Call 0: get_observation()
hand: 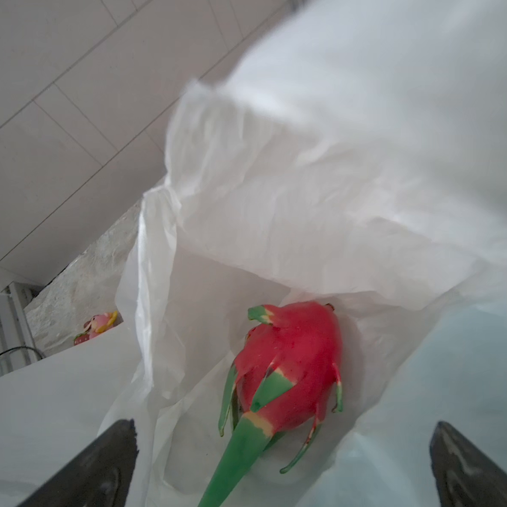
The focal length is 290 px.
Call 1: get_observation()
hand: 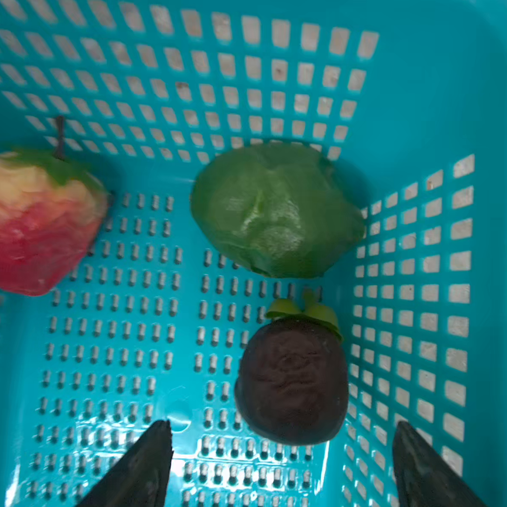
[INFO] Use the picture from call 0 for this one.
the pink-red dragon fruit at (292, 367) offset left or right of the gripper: 8 millimetres right
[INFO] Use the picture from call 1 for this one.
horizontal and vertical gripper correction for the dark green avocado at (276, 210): 2 millimetres left, 52 millimetres up
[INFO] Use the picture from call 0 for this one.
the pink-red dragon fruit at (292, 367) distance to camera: 233 millimetres
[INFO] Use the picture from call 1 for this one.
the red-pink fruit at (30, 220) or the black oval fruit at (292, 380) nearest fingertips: the black oval fruit
